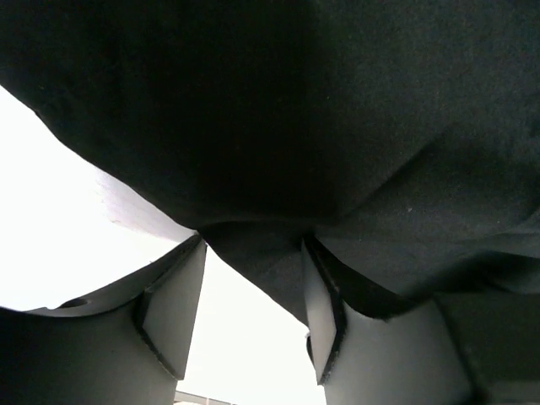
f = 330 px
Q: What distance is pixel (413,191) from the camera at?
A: It's roughly 0.12 metres from the lens.
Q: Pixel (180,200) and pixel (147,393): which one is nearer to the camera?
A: The closer one is pixel (147,393).
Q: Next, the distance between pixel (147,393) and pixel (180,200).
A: I get 0.07 metres.
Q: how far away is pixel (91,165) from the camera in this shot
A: Approximately 0.12 metres.
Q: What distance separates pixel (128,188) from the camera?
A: Roughly 0.13 metres from the viewpoint.
